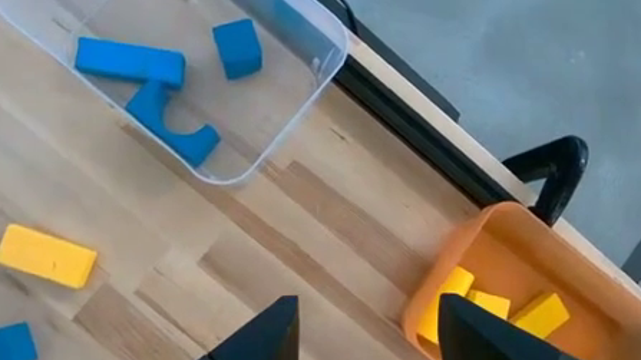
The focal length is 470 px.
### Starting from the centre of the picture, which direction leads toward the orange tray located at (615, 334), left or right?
right

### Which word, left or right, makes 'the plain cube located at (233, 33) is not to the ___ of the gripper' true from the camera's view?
right

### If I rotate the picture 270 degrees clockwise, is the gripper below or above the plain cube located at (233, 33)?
above

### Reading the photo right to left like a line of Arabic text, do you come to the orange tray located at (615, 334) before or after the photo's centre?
before

